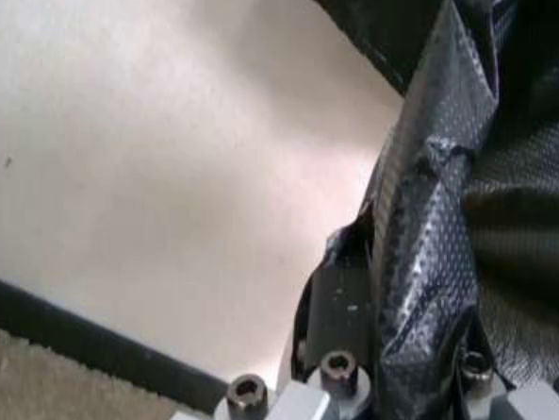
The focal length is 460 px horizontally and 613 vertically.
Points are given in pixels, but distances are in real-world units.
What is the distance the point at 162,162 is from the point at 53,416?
0.849 feet

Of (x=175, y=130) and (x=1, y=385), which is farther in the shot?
(x=1, y=385)

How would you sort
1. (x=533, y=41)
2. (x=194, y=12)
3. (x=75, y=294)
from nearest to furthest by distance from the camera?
(x=533, y=41), (x=194, y=12), (x=75, y=294)

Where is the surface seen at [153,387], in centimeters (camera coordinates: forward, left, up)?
(55.4, 14.7, -15.7)

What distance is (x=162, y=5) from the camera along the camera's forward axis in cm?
30.8

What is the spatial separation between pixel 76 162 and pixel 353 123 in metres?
0.214

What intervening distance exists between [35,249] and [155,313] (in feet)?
0.379

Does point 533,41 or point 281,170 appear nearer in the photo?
point 533,41

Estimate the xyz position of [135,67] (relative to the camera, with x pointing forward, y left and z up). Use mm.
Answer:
(330, 96, 71)

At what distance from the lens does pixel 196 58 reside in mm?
324

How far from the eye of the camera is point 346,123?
346 millimetres

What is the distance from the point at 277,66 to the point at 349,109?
5.7cm

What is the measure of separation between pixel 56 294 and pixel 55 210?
93mm

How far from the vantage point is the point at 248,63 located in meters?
0.325

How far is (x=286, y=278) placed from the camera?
1.458 feet

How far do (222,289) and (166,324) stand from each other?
0.082 m

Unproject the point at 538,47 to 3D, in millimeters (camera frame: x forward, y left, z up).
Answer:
(129, -76, 36)

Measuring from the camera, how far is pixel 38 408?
19.01 inches

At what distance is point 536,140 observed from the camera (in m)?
0.145

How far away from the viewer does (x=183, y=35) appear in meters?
0.316

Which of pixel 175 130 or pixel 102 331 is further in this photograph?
pixel 102 331

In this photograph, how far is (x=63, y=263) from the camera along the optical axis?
44.7 cm

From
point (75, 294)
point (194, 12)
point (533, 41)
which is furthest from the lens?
point (75, 294)
